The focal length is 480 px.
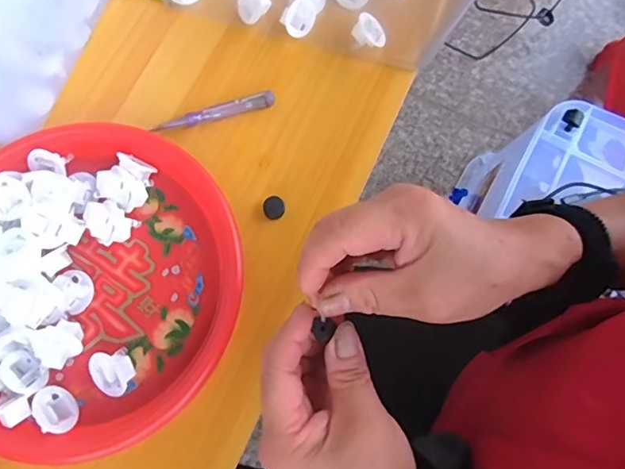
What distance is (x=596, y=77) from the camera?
1.03m

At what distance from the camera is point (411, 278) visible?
0.24 meters

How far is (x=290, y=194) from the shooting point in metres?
0.39

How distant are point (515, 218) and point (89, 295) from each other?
295 mm

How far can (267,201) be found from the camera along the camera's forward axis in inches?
14.97

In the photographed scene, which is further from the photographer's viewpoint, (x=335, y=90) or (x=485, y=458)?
(x=335, y=90)

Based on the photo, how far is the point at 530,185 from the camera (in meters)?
0.78

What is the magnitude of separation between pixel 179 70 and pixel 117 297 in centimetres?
20.2

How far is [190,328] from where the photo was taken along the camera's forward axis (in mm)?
357

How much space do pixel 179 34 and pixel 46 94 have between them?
0.13 metres

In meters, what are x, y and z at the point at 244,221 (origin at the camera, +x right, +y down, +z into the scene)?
(-0.054, -0.011, 0.382)

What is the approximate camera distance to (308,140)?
406 millimetres

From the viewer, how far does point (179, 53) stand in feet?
1.35

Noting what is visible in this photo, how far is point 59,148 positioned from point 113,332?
0.16m

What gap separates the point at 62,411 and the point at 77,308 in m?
0.07

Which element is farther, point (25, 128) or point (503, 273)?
point (25, 128)

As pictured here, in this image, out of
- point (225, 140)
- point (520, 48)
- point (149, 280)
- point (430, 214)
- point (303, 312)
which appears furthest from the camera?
point (520, 48)

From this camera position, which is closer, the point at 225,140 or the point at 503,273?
the point at 503,273

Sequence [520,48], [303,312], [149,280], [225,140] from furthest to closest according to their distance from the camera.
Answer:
[520,48], [225,140], [149,280], [303,312]

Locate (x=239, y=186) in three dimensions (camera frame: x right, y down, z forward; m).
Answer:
(-0.060, -0.039, 0.389)

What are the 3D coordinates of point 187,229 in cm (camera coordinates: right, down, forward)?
(-9.9, -0.4, 37.5)

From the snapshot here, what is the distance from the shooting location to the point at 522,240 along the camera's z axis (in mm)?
259
